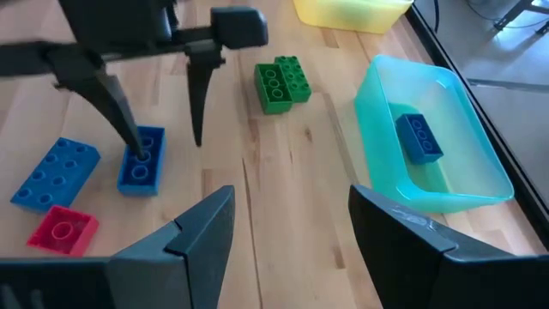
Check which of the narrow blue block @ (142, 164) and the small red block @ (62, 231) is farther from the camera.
the narrow blue block
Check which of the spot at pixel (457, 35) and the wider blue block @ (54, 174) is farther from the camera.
the spot at pixel (457, 35)
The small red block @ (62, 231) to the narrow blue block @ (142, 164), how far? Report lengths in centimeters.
7.7 centimeters
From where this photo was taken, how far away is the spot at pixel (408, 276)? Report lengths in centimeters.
7.1 centimeters
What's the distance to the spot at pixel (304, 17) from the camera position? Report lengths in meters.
0.448 meters
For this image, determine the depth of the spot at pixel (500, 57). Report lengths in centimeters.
239.1 centimeters
